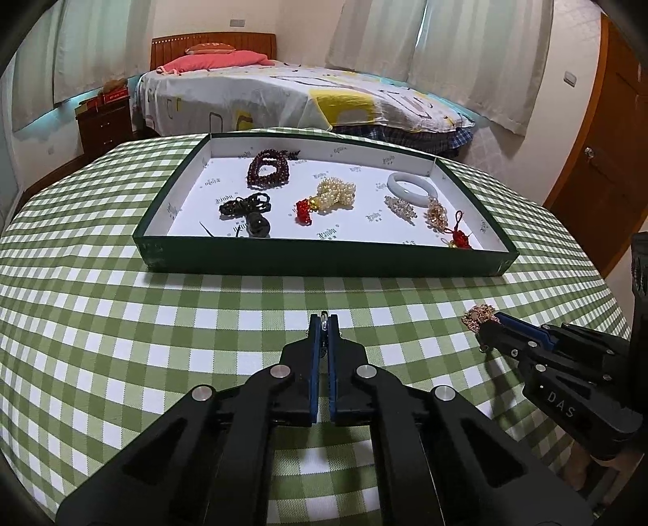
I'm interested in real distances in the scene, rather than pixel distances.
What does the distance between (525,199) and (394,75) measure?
59.43 inches

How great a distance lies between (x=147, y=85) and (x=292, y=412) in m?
2.060

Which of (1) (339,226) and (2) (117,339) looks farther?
(1) (339,226)

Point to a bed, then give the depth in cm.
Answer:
[304,97], 43.5 cm

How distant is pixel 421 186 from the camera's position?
1.028ft

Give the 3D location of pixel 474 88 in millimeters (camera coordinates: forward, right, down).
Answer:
(1069, 939, -1078)

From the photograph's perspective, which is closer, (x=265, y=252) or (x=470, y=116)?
(x=265, y=252)

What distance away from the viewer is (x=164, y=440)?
0.044m

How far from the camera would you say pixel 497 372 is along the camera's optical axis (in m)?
0.139

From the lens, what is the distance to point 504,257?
0.189 meters

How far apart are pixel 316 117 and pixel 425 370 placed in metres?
0.489

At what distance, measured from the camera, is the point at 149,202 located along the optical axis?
8.31 inches

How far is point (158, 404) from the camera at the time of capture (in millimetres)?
96

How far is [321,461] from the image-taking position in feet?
0.310

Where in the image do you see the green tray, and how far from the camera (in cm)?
(324, 263), 16.9 cm

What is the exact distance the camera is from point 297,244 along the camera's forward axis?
0.495 feet

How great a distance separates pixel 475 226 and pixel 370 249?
0.179 metres

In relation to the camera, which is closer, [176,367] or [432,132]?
[176,367]

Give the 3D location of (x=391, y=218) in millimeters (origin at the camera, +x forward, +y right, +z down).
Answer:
(247, 68, -44)

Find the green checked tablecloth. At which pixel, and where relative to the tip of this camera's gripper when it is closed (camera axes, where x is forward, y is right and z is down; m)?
[162,324], offset (0.000, -0.102, 0.005)
